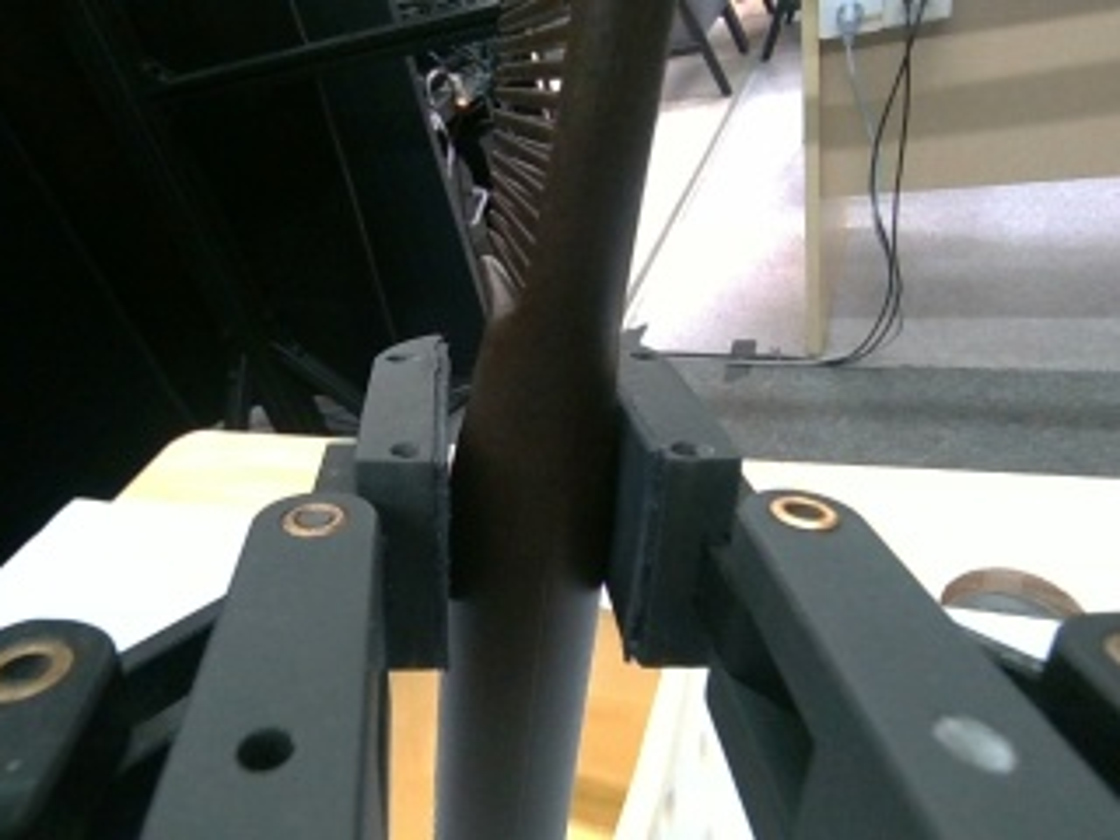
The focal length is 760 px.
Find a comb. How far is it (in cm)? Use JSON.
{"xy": [579, 264], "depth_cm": 8.1}
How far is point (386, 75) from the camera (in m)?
1.224
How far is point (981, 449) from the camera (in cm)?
121.3
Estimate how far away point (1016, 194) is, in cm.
177.8
